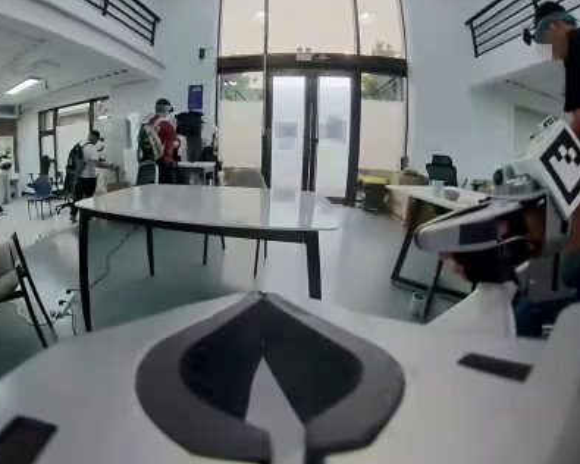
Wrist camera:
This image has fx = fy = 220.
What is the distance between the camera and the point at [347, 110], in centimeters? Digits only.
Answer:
358.5
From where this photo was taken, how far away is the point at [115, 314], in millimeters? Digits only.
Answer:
1112
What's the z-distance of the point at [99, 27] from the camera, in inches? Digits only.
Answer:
54.4
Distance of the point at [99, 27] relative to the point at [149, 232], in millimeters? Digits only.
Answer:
2862
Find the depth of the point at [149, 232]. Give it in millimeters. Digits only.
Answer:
1382
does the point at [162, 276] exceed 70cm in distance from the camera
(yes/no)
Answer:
yes
